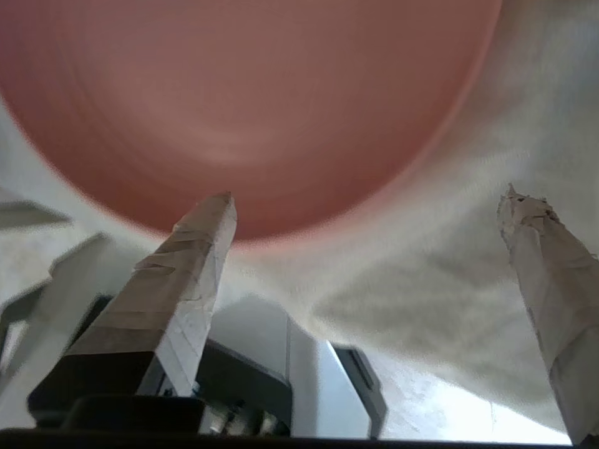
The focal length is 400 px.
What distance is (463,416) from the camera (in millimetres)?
607

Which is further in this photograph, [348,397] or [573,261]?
[348,397]

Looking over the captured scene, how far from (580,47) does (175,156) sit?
160mm

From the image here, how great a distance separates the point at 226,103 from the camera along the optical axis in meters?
0.17

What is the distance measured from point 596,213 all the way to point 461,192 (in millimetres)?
46

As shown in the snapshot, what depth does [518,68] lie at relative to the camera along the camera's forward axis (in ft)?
0.43

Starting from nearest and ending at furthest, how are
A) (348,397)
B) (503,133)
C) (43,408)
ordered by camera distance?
(43,408) < (503,133) < (348,397)

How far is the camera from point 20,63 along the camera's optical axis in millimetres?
175

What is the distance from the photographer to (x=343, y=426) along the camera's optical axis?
0.45 metres

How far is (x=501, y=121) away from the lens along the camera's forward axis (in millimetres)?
137

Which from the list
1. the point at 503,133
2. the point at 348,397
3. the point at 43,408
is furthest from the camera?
the point at 348,397

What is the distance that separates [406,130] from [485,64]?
0.04 meters

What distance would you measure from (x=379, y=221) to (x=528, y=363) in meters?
0.08

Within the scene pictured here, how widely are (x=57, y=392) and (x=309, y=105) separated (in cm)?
12.6

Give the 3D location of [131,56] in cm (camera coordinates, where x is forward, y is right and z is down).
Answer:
(18.0, -7.2, -7.3)

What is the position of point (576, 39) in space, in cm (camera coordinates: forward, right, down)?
(12.4, 9.2, -6.2)

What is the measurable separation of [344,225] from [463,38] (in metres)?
0.08

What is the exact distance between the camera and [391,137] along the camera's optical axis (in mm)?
148

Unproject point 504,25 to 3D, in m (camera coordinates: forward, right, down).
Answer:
(0.132, 0.071, -0.069)

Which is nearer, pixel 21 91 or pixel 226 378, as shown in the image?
pixel 21 91

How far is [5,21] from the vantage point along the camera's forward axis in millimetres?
173

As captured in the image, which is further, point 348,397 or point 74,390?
point 348,397

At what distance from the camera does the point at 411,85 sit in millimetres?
143
